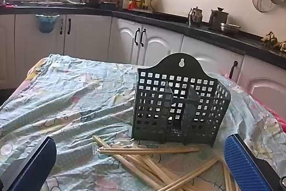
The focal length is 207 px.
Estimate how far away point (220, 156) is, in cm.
36.1
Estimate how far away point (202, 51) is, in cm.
102.3
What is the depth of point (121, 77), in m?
0.672
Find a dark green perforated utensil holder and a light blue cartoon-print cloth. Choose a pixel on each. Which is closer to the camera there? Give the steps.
Dark green perforated utensil holder: at (181, 104), depth ≈ 37.5 cm
Light blue cartoon-print cloth: at (77, 111), depth ≈ 43.7 cm
Depths: 37.5 < 43.7
Closer to the camera: dark green perforated utensil holder
